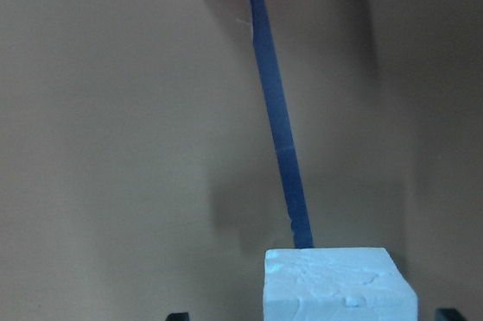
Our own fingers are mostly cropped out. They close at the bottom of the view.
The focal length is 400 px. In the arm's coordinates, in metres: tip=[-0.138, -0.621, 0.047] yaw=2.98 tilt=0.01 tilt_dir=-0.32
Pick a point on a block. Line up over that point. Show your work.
Block: pixel (337, 311)
Going straight down, the gripper lands at: (309, 319)
Gap right in the image ≈ 0.010 m
Gap up in the image ≈ 0.008 m
Image right, in the arm's axes = (cos(yaw), sin(yaw)) = (cos(2.98), sin(2.98)) = (-0.987, 0.161)
Image up, in the arm's axes = (-sin(yaw), cos(yaw)) = (-0.161, -0.987)
Move = gap right × image right + gap up × image up = 0.010 × (-0.987, 0.161) + 0.008 × (-0.161, -0.987) = (-0.011, -0.006) m
New position = tip + move = (-0.138, -0.621) + (-0.011, -0.006) = (-0.149, -0.627) m
Length of the move = √((-0.011)² + (-0.006)²) = 0.013 m
Lined up before the move (within 0.02 m)? 0.013 < 0.02, so yes
